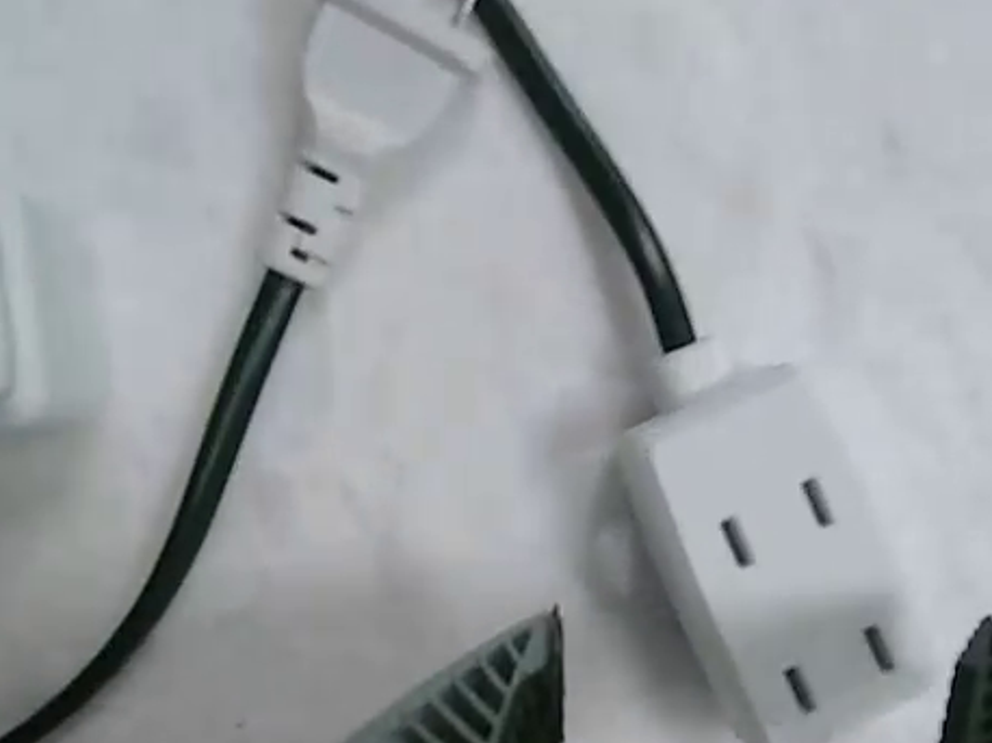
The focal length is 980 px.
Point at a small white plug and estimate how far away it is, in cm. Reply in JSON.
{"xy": [750, 503], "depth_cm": 12.5}
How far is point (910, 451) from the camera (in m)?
0.15
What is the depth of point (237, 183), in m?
0.13
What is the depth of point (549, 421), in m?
0.14
